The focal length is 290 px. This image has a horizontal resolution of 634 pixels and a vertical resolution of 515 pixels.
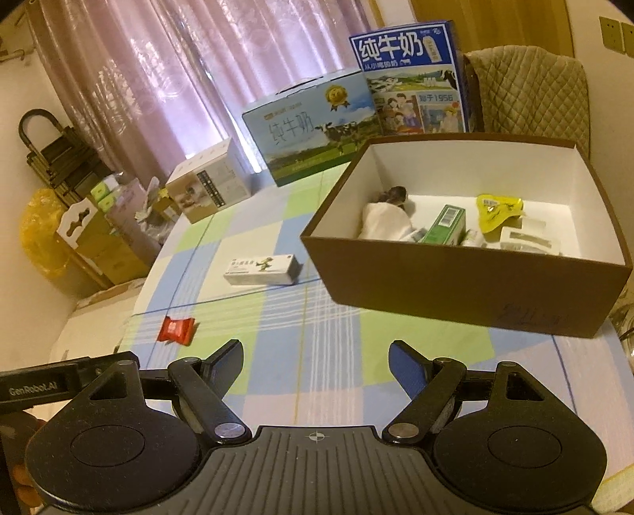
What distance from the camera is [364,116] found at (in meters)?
0.58

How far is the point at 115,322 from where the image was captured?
1.08 meters

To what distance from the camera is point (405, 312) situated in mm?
340

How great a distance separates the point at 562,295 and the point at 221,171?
2.237ft

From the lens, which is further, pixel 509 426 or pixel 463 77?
pixel 463 77

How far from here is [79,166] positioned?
4.592ft

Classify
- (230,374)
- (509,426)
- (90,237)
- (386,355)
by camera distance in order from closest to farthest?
(509,426), (230,374), (386,355), (90,237)

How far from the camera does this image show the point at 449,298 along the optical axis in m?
0.28

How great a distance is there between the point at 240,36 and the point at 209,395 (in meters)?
1.64

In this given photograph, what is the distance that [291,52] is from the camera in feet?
3.90

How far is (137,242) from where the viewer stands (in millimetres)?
1192

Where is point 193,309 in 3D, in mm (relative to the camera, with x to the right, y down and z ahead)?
(-219, 62, 497)

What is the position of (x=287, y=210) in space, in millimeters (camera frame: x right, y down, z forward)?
(-60, -132, 603)

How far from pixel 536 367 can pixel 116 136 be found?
2.16 metres

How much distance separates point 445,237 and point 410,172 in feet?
0.59

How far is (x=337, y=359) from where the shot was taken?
0.34m

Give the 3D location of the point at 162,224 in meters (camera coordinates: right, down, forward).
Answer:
(-0.703, -0.228, 1.216)

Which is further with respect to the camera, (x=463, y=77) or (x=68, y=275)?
(x=68, y=275)

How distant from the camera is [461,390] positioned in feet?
0.26

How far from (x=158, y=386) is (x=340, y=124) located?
63.4 centimetres

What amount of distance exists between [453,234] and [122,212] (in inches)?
53.12

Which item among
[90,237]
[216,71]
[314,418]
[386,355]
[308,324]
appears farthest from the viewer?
[216,71]

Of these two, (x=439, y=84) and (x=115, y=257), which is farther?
(x=115, y=257)
